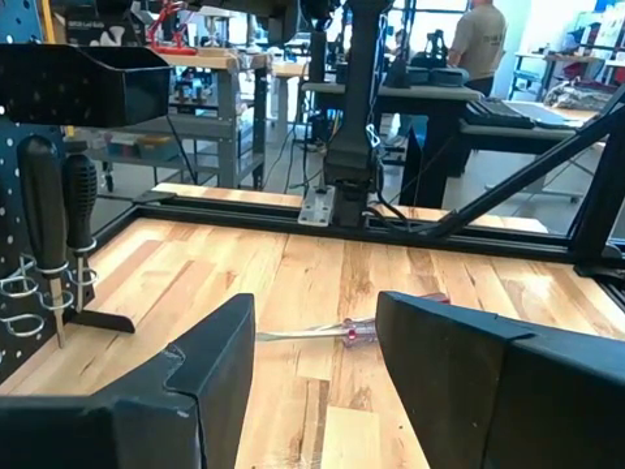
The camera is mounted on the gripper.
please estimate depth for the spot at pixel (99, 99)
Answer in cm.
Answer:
Depth: 28.9 cm.
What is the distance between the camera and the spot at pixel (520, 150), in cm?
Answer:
The spot at pixel (520, 150) sits about 111.4 cm away.
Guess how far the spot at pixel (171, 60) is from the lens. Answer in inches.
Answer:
Maybe 75.5 in.
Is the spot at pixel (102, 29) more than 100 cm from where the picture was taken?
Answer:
Yes.
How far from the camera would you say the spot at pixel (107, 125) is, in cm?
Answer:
Looks like 29.8 cm.
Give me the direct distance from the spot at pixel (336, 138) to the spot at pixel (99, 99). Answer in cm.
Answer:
Around 40.6 cm, point to point.
